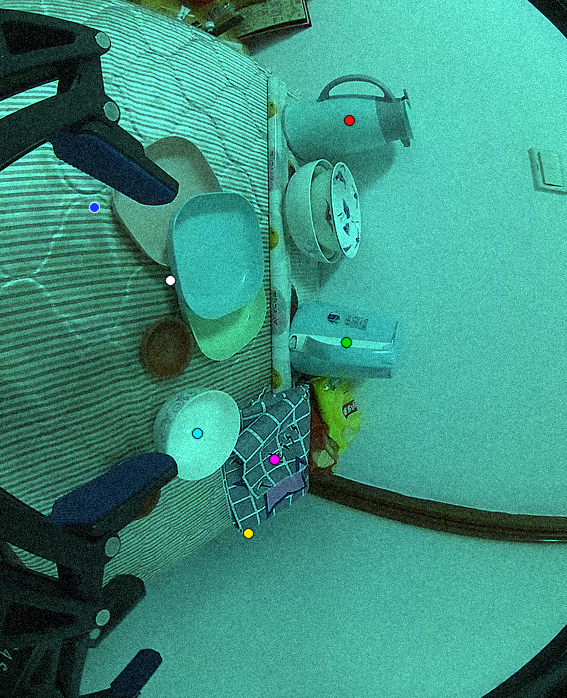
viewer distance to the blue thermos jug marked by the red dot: 39.3 centimetres.
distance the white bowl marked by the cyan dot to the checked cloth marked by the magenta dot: 19.5 centimetres.
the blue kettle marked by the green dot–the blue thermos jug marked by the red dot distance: 39.3 centimetres.
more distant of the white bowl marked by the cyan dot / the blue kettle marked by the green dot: The blue kettle.
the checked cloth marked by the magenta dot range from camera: 52.5 centimetres.
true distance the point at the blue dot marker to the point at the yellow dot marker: 72.8 centimetres.
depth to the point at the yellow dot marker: 62.9 centimetres.
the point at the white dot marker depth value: 33.3 centimetres.
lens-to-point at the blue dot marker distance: 23.0 centimetres.
